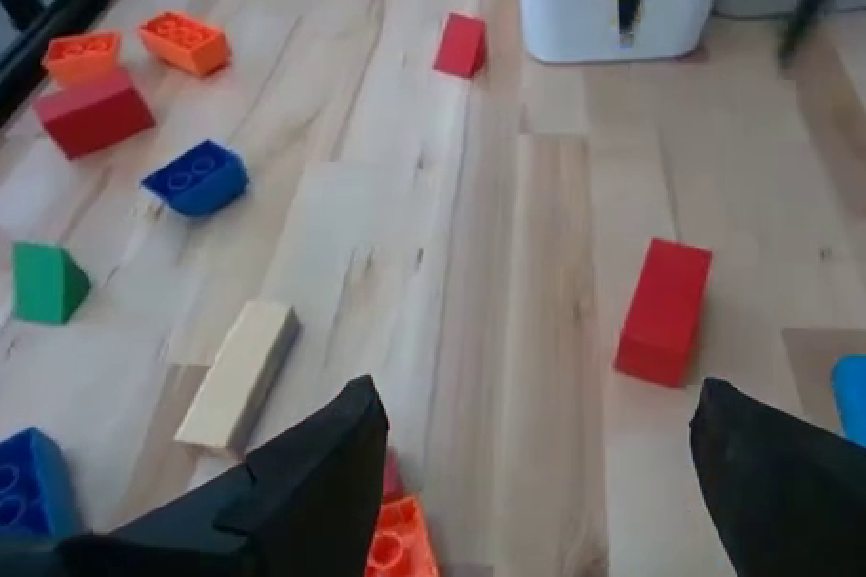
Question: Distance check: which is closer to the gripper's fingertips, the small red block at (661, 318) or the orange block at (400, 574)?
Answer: the orange block

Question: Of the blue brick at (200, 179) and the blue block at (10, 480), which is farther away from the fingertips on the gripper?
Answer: the blue brick

